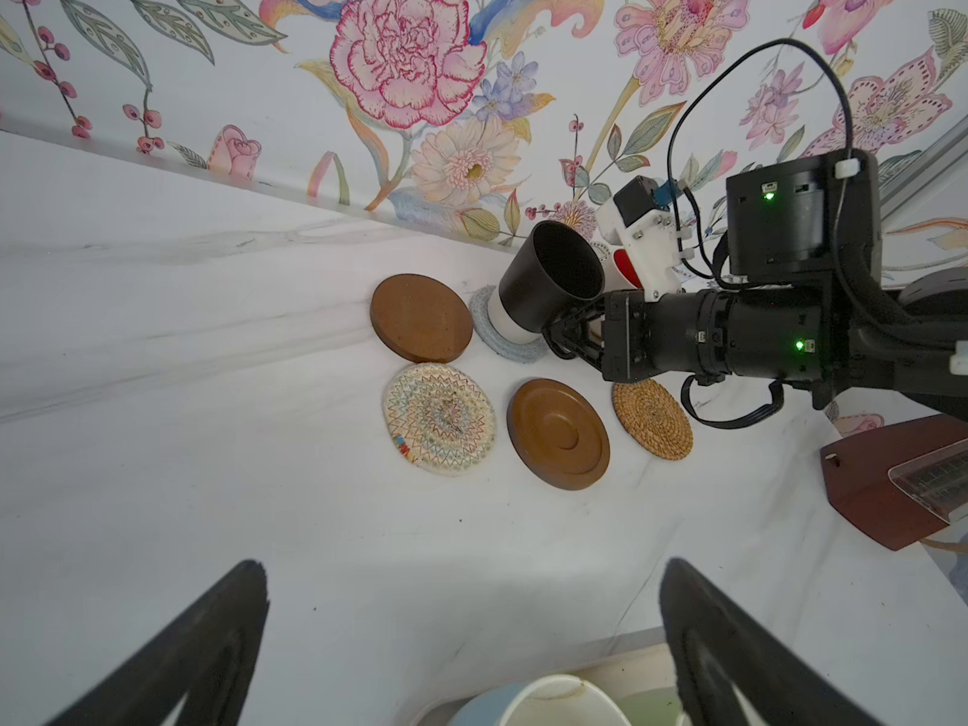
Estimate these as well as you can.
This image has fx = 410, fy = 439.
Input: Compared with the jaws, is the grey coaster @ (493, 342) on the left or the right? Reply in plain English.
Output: right
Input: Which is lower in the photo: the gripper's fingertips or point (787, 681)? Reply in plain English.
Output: In the photo, point (787, 681) appears lower than the gripper's fingertips.
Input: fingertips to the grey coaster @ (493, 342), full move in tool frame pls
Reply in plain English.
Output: Shift 3.2 cm right, 10.0 cm down and 33.4 cm forward.
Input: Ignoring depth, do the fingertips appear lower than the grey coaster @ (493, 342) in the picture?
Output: Yes.
